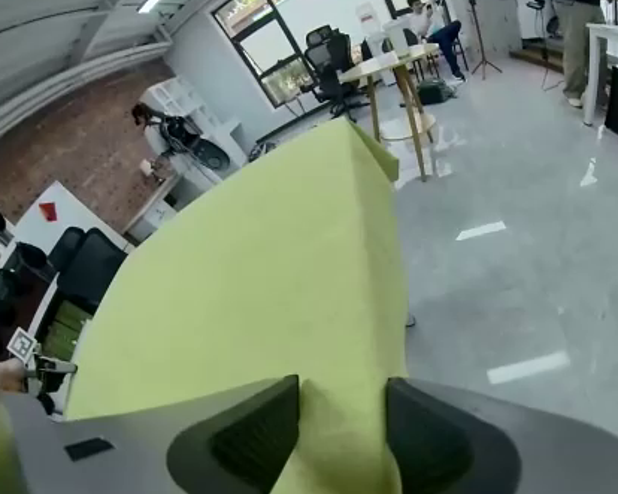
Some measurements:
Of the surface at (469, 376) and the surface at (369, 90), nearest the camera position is the surface at (469, 376).
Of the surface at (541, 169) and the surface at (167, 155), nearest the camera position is the surface at (541, 169).
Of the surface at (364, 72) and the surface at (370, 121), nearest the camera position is the surface at (364, 72).
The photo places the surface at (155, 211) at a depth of 2.97 meters.
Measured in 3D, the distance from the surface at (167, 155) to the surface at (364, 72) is 2.86 meters.
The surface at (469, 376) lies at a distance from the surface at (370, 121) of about 3.54 meters.
